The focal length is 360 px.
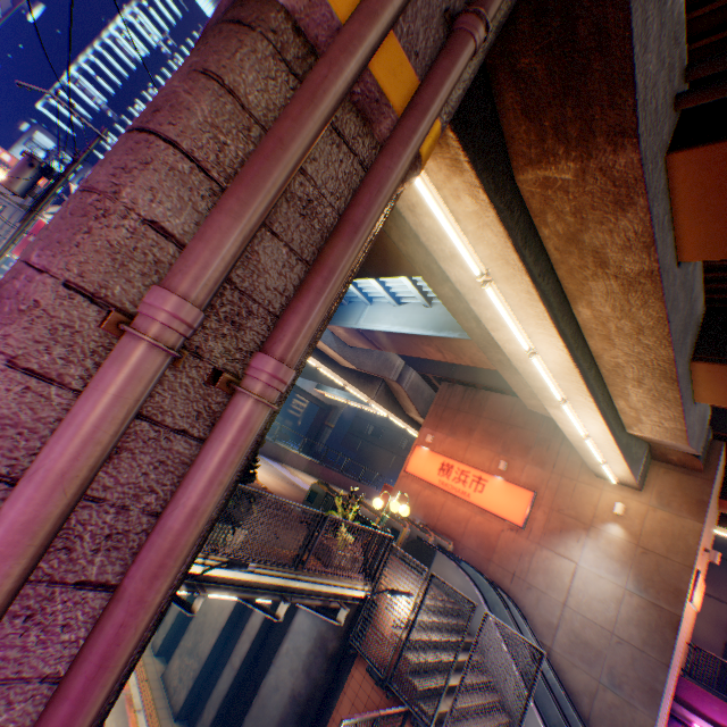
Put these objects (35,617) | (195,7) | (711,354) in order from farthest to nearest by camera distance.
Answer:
(195,7) > (711,354) > (35,617)

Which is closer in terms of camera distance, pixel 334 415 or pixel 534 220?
pixel 534 220

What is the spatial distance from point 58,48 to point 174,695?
82.9 meters

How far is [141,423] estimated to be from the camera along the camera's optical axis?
1766 millimetres

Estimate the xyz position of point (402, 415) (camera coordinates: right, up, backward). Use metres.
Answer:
(2.75, -3.62, -25.48)

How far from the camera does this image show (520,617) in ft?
44.2

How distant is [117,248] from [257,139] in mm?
923

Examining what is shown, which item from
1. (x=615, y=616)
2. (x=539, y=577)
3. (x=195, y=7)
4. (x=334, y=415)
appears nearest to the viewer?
(x=615, y=616)

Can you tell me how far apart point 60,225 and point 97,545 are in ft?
4.83

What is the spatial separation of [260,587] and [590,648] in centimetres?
1219

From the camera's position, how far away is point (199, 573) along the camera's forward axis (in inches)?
238

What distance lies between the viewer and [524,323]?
274 inches

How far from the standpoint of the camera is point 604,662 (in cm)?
1193

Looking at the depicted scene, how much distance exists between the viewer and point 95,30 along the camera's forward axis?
57312mm

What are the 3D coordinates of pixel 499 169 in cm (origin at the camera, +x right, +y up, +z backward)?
(179, 255, -479)

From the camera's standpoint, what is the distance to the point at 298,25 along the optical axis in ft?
6.55

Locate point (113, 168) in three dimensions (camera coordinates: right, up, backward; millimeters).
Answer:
(-1143, 889, -1659)

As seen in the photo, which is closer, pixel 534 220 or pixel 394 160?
pixel 394 160

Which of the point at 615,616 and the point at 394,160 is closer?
the point at 394,160

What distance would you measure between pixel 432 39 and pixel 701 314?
9.24 metres

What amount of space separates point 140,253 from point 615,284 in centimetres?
664

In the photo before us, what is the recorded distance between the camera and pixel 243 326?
2029 millimetres

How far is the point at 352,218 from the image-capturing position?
6.57 feet
